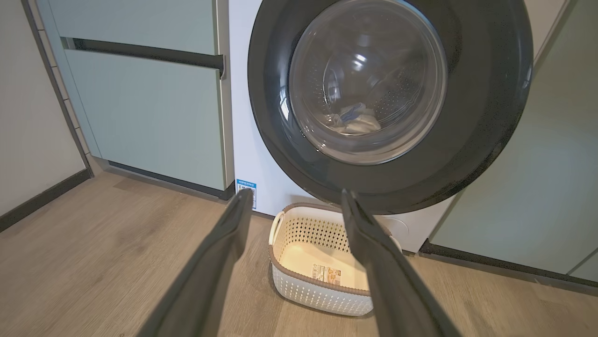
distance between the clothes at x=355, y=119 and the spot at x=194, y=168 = 20.8 in
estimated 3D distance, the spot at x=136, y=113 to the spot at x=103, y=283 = 18.8 in
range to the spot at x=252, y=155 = 25.7 in
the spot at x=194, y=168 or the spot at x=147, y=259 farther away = the spot at x=194, y=168
